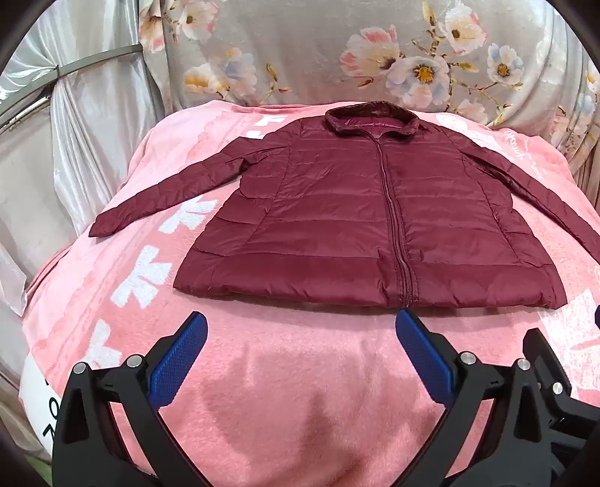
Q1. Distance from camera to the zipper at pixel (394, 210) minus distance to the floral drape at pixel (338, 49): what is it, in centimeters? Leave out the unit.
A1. -20.1

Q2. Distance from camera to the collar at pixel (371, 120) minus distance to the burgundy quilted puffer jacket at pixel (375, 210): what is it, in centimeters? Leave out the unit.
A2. 23.4

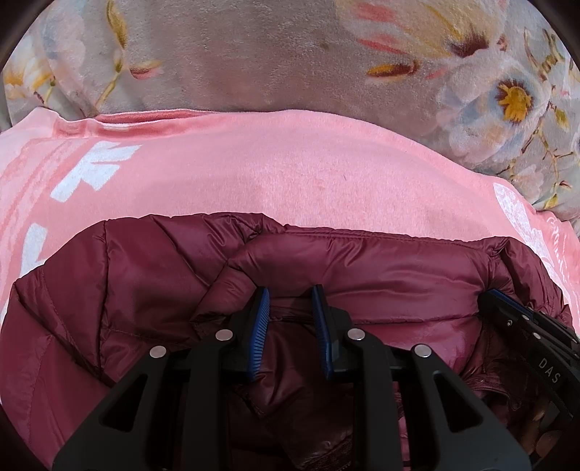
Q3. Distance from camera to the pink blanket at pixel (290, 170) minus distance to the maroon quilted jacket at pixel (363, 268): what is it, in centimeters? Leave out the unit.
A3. 4.3

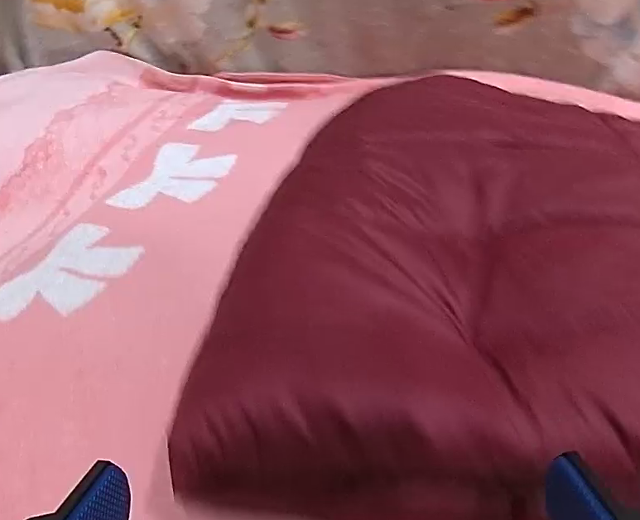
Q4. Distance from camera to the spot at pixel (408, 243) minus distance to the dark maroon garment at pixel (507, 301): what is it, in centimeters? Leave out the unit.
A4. 3.0

